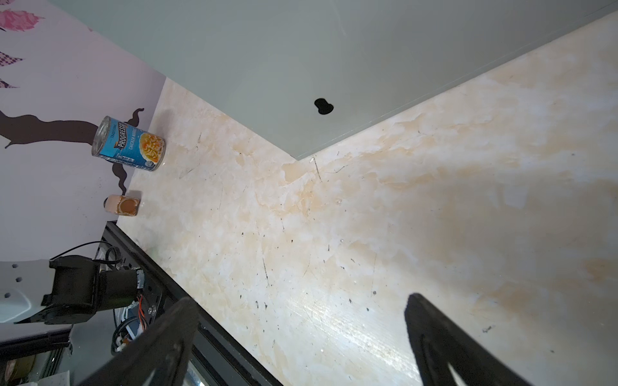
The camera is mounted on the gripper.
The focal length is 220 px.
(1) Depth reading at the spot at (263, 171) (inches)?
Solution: 13 in
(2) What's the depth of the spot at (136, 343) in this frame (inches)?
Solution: 3 in
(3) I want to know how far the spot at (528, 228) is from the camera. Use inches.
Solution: 6 in
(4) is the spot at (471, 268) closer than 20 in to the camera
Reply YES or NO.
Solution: YES
